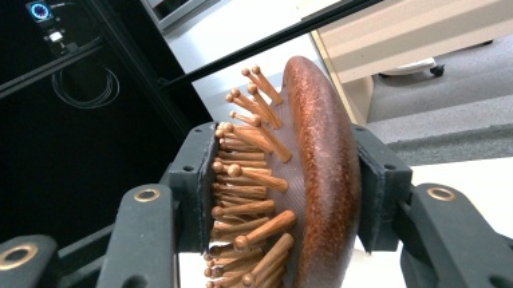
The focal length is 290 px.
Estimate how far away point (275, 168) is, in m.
0.094
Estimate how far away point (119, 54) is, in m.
1.345
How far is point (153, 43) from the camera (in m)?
1.395
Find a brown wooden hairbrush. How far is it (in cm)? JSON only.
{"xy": [285, 186], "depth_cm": 8.6}
